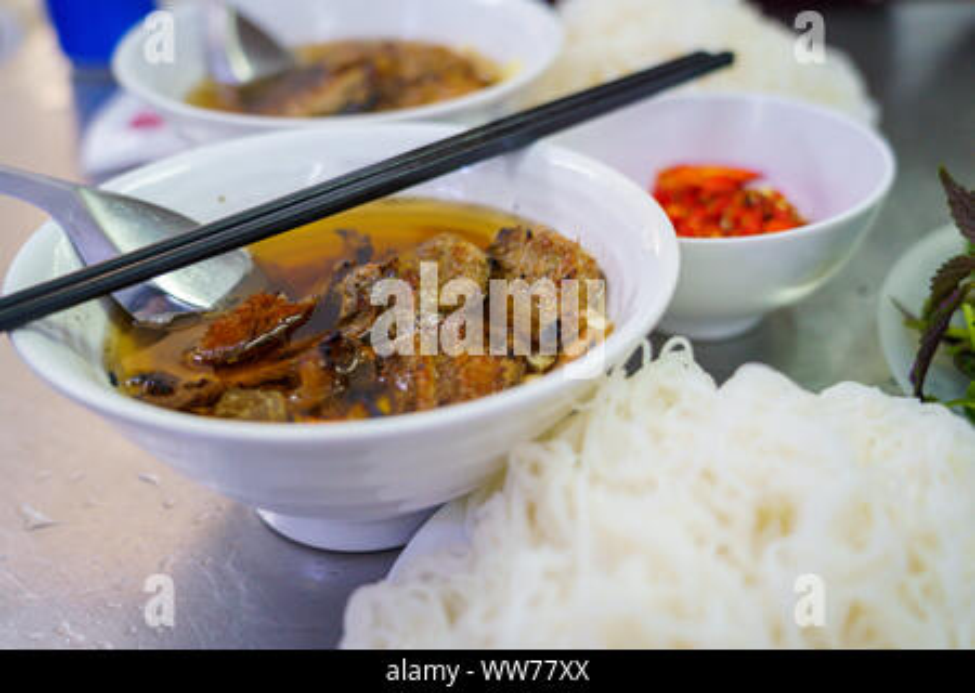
| depth to the grilled pork piece at (250, 330) | 31cm |
| the bowl foot at (347, 531) range from camera | 31cm |
| camera-nearest of pixel (815, 319) and pixel (479, 310) | pixel (479, 310) |
| distance from camera to the white ceramic bowl at (785, 159) | 41cm |
| farthest of the white plate at (913, 299) and pixel (596, 304) | the white plate at (913, 299) |
| range to pixel (700, 306) | 36cm |
